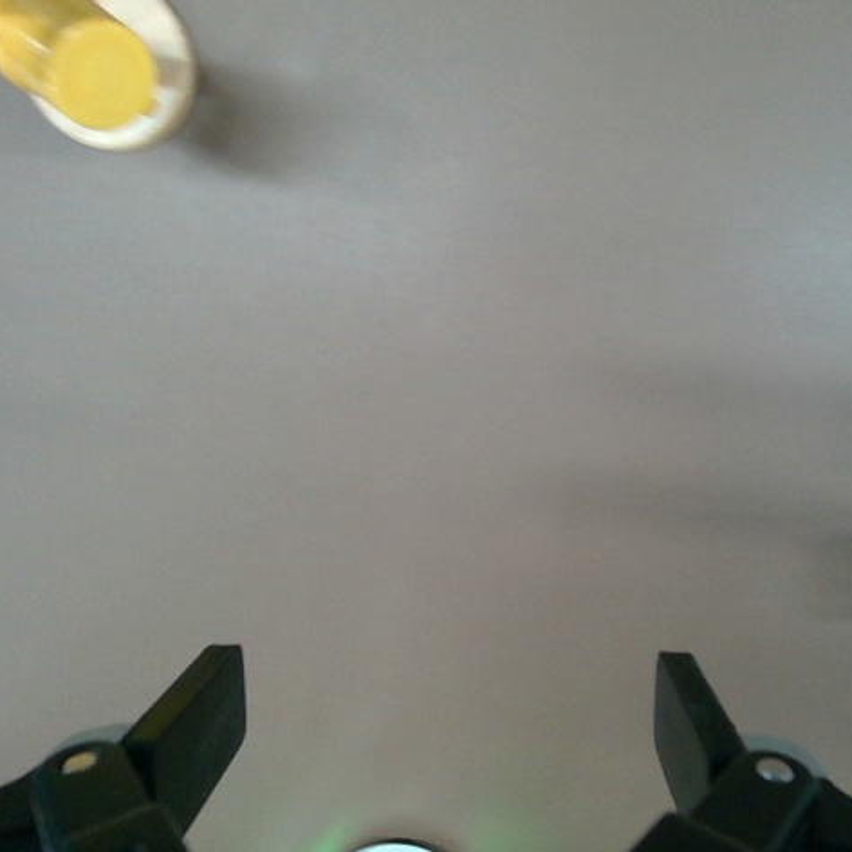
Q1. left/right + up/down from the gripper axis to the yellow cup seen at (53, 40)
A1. Left 9.8 inches, then up 10.5 inches

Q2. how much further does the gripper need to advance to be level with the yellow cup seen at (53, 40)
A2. 10.4 inches

